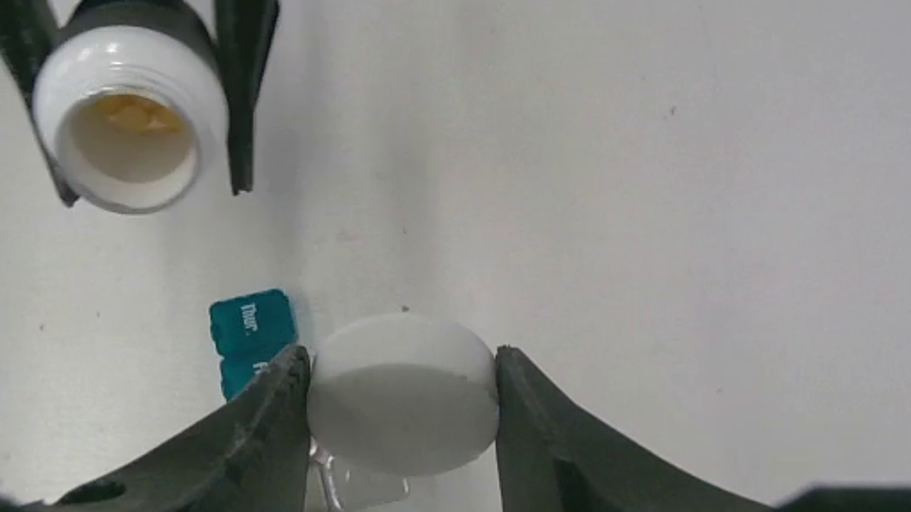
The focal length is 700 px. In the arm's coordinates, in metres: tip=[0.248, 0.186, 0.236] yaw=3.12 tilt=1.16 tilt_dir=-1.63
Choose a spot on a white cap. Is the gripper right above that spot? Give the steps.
White cap: at (403, 393)
Spot straight below the gripper: (406, 363)
Offset right in the picture ≈ -0.002 m
Offset up in the picture ≈ -0.008 m
Picture right, in the arm's axes = (cos(yaw), sin(yaw)) = (cos(3.12), sin(3.12)) = (-1.000, 0.022)
Picture up, in the arm's axes = (-sin(yaw), cos(yaw)) = (-0.022, -1.000)
Move = offset right × picture right + offset up × picture up = -0.002 × (-1.000, 0.022) + (-0.008) × (-0.022, -1.000) = (0.002, 0.008) m
Target = tip + move = (0.248, 0.186) + (0.002, 0.008) = (0.250, 0.194) m
Length of the move = √(0.002² + 0.008²) = 0.008 m
Lined up (within 0.02 m)? 0.008 < 0.02, so yes
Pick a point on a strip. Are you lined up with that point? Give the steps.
Strip: at (254, 339)
Spot straight below the gripper: (406, 363)
Offset right in the picture ≈ -0.062 m
Offset up in the picture ≈ 0.042 m
Picture right, in the arm's axes = (cos(yaw), sin(yaw)) = (cos(3.12), sin(3.12)) = (-1.000, 0.022)
Picture up, in the arm's axes = (-sin(yaw), cos(yaw)) = (-0.022, -1.000)
Move = offset right × picture right + offset up × picture up = -0.062 × (-1.000, 0.022) + 0.042 × (-0.022, -1.000) = (0.061, -0.043) m
Target = tip + move = (0.248, 0.186) + (0.061, -0.043) = (0.309, 0.143) m
Length of the move = √(0.061² + (-0.043)²) = 0.075 m
Lined up (within 0.02 m)? 0.075 ≥ 0.02, so no
